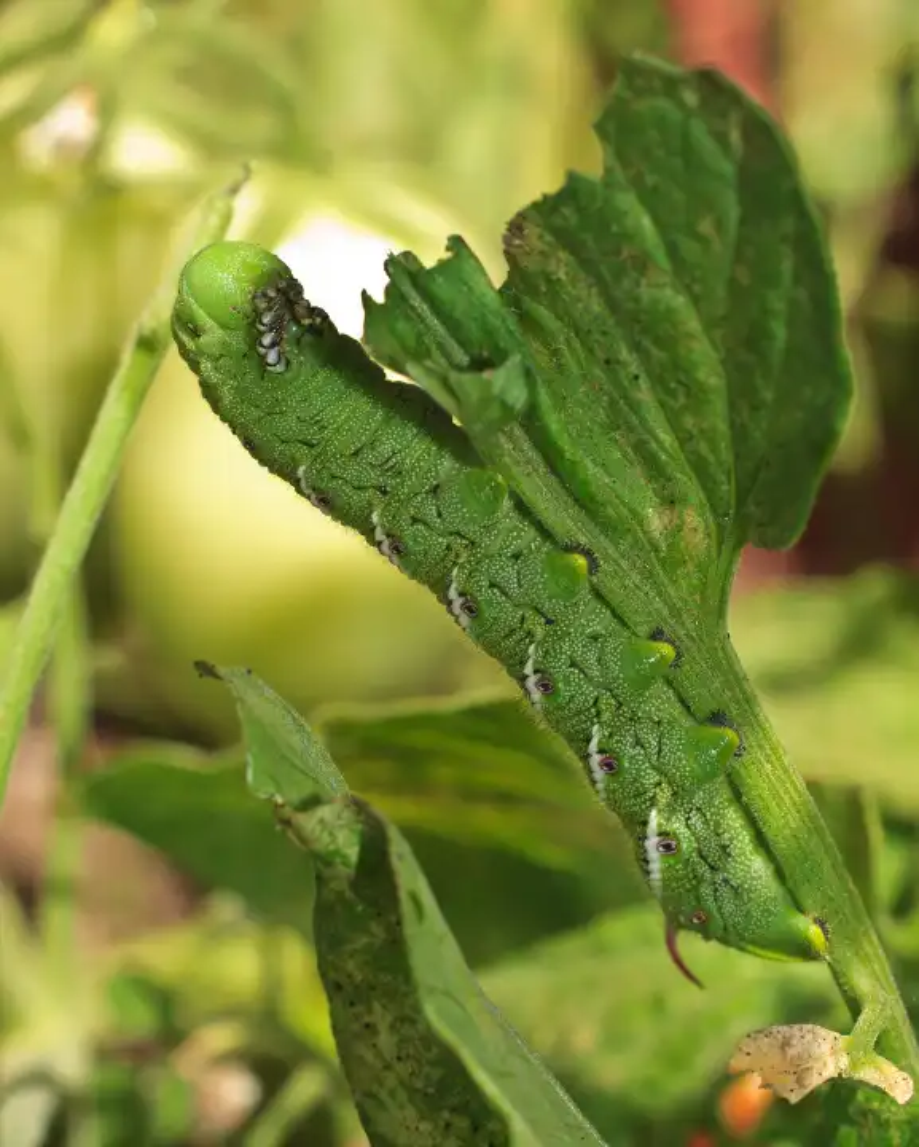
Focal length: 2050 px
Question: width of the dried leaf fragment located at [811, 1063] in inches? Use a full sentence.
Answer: The width of the dried leaf fragment located at [811, 1063] is 0.2 inches.

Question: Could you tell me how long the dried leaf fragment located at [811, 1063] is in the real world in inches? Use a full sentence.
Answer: End to end, the dried leaf fragment located at [811, 1063] spans about 0.5 inches.

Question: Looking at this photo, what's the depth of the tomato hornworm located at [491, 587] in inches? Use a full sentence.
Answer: The distance between the lens and the tomato hornworm located at [491, 587] is 6.0 inches.

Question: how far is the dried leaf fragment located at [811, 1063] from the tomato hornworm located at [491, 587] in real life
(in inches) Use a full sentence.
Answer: The vector from the tomato hornworm located at [491, 587] to the dried leaf fragment located at [811, 1063] has a length of 1.6 inches.

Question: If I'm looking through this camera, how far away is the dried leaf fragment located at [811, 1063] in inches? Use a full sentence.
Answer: From the lens, the dried leaf fragment located at [811, 1063] is about 5.7 inches away.

